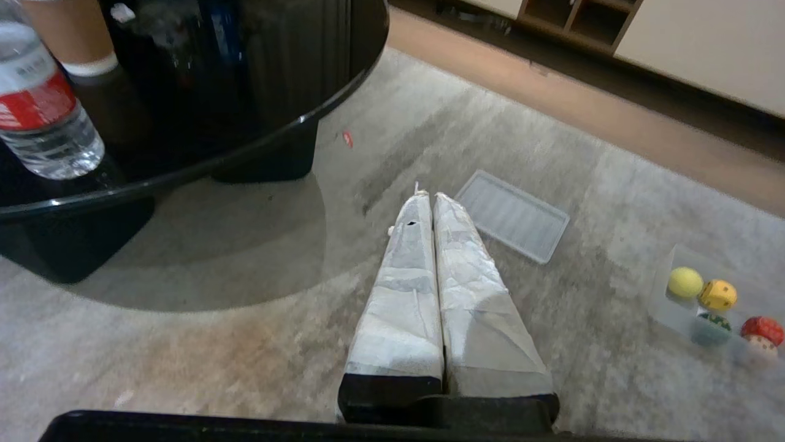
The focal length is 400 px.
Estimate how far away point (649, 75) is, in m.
1.492
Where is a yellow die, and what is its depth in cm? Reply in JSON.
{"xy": [718, 296], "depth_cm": 85.2}
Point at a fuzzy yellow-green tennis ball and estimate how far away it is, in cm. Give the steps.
Location: (685, 284)
Edges: (683, 296), (690, 267)
Span in the image = √((690 - 683)² + (296 - 267)²) = 30 px
True span ≈ 6.7 cm
Distance = focal length · true span / span in the image = 400 · 6.7 / 30 = 89.3 cm
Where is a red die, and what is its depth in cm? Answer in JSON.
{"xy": [762, 326], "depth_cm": 81.0}
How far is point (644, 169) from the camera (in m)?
1.175
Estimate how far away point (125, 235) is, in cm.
82.7
